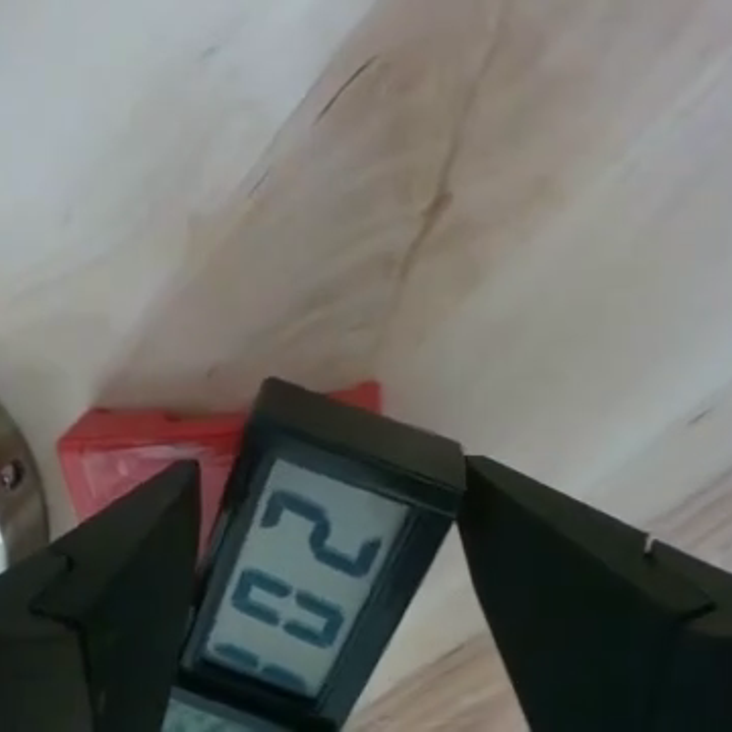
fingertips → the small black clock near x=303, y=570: 16 millimeters.
